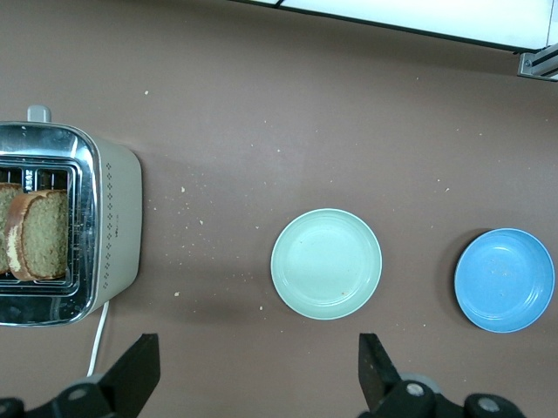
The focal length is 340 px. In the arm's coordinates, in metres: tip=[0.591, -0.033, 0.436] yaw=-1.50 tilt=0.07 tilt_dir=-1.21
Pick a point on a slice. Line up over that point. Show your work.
Slice: pixel (37, 213)
Going straight down, the gripper lands at: (259, 231)
Error right in the image ~ -0.247 m
Error up in the image ~ 0.053 m
Image right, in the arm's axes = (cos(yaw), sin(yaw)) = (cos(-1.50), sin(-1.50)) = (0.071, -0.997)
Image up, in the arm's axes = (-sin(yaw), cos(yaw)) = (0.997, 0.071)
Move = error right * image right + error up * image up = -0.247 * (0.071, -0.997) + 0.053 * (0.997, 0.071) = (0.035, 0.250) m
New position = tip + move = (0.591, -0.033) + (0.035, 0.250) = (0.626, 0.217) m
Length of the move = sqrt(0.035**2 + 0.250**2) = 0.252 m
Already lined up (within 0.02 m)? 0.252 >= 0.02, so no
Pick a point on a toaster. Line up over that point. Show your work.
Toaster: pixel (45, 154)
Going straight down, the gripper lands at: (259, 231)
Error right in the image ~ -0.250 m
Error up in the image ~ 0.121 m
Image right, in the arm's axes = (cos(yaw), sin(yaw)) = (cos(-1.50), sin(-1.50)) = (0.071, -0.997)
Image up, in the arm's axes = (-sin(yaw), cos(yaw)) = (0.997, 0.071)
Move = error right * image right + error up * image up = -0.250 * (0.071, -0.997) + 0.121 * (0.997, 0.071) = (0.103, 0.258) m
New position = tip + move = (0.591, -0.033) + (0.103, 0.258) = (0.694, 0.225) m
Length of the move = sqrt(0.103**2 + 0.258**2) = 0.278 m
Already lined up (within 0.02 m)? 0.278 >= 0.02, so no
